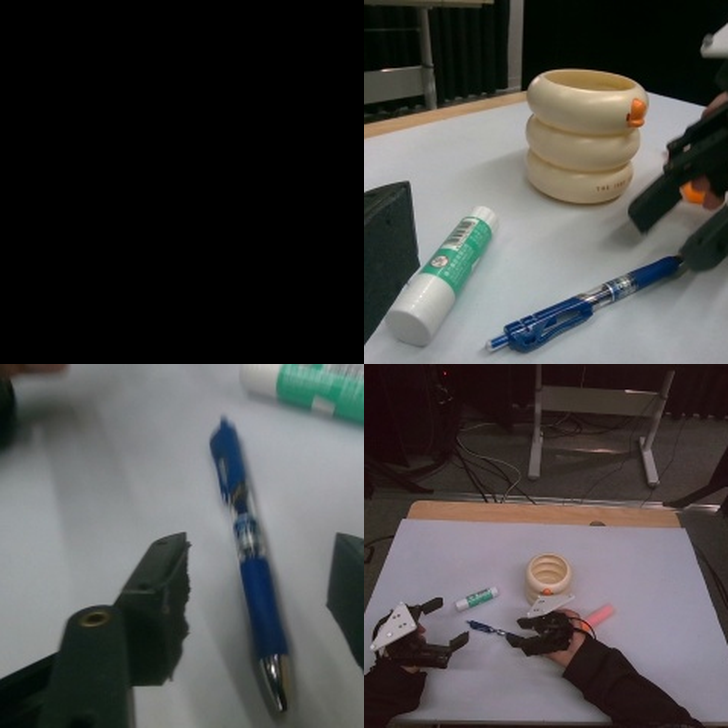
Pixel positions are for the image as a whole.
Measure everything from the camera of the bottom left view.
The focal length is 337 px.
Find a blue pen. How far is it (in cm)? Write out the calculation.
Location: (250, 559)
Edge pixels: (239, 568), (266, 562)
Span in pixels = sqrt((266 - 239)^2 + (568 - 562)^2) = 28 px
True span: about 1.1 cm
Depth = focal length * true span / span in pixels = 337 * 1.1 / 28 = 13.2 cm
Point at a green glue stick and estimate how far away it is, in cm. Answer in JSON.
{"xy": [336, 383], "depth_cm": 16.6}
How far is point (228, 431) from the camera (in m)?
0.177
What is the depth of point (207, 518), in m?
0.159
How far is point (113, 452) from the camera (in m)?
0.198
